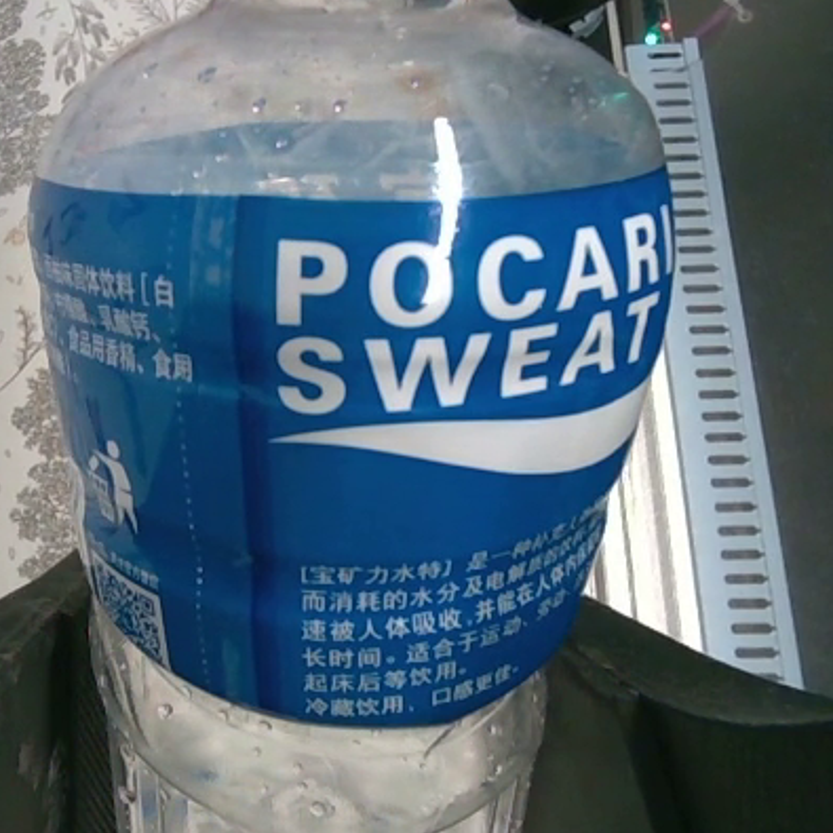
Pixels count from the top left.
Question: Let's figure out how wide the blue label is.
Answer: 5.2 centimeters.

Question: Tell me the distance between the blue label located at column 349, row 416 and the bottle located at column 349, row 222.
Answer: 1.4 centimeters.

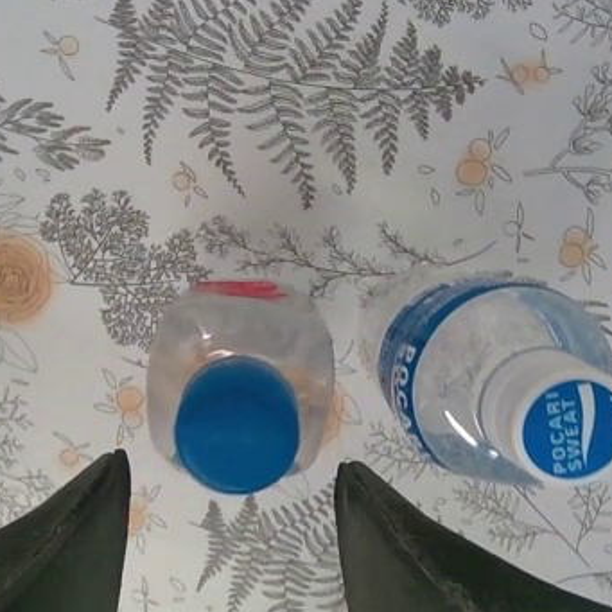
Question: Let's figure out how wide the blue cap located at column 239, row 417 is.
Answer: 2.7 centimeters.

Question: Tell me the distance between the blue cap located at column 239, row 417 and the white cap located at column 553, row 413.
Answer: 7.4 centimeters.

